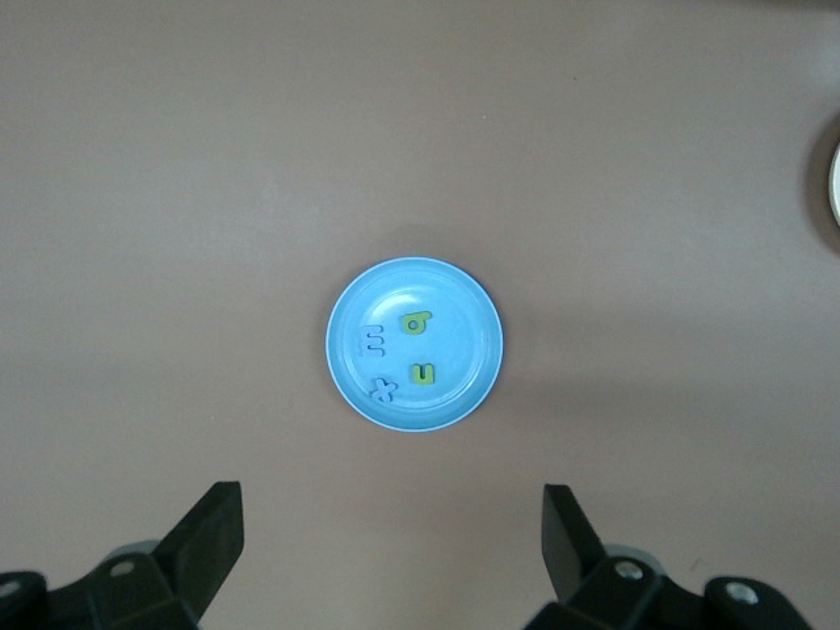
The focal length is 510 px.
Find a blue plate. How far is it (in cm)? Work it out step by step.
Pixel: (415, 327)
Opposite edges: (326, 344), (502, 344)
Span in the image = 502 - 326 = 176 px
Real span ~ 20.0 cm
Depth = focal length * real span / span in the image = 510 * 20.0 / 176 = 58.0 cm
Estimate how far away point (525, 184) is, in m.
0.58
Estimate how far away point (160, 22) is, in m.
0.56
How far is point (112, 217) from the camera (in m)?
0.59
